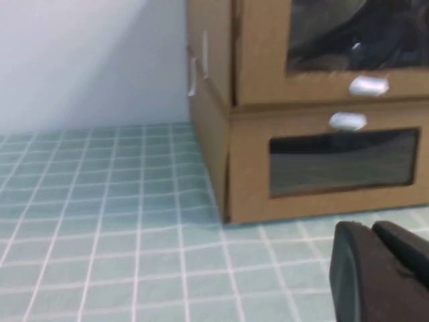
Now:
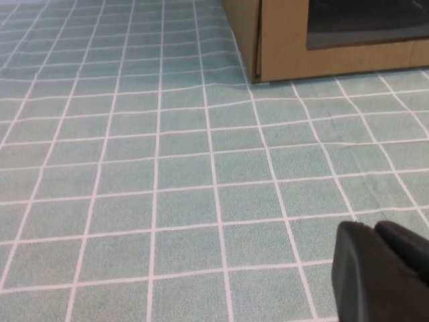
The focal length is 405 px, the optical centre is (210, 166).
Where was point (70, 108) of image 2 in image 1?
[53, 251]
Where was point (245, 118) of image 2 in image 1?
[218, 261]
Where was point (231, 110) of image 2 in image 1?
[205, 253]
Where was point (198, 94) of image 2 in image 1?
[174, 235]
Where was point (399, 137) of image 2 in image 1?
hidden
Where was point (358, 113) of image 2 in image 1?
[318, 258]
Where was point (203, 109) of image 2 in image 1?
[178, 251]
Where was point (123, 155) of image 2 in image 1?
[102, 304]
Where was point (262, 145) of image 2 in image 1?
[233, 292]
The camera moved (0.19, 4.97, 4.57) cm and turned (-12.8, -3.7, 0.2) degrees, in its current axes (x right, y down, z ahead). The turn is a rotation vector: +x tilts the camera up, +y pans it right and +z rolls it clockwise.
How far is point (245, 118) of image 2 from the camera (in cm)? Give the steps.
In image 1: (218, 261)
Lens distortion: small
With the camera's turn undone = (218, 261) rotated by (12.8, 3.7, -0.2) degrees = (244, 169)
Shift in y = 169 − 118 = 51 px
Pixels from centre = 169 − 166 = 3 px
Depth = (focal length × move down − pixels from centre × move ahead) ÷ shift = (405 × 4.97 − 3 × 4.57) ÷ 51 = (2012.85 − 13.71) ÷ 51 = 1999.14 ÷ 51 = 39.2 cm
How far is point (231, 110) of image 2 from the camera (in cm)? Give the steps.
In image 1: (205, 253)
Lens distortion: small
With the camera's turn undone = (205, 253) rotated by (12.8, 3.7, -0.2) degrees = (231, 161)
Shift in y = 161 − 110 = 51 px
Pixels from centre = 161 − 166 = -5 px
Depth = (focal length × move down − pixels from centre × move ahead) ÷ shift = (405 × 4.97 − (-5) × 4.57) ÷ 51 = (2012.85 − (-22.85)) ÷ 51 = 2035.7 ÷ 51 = 39.9 cm
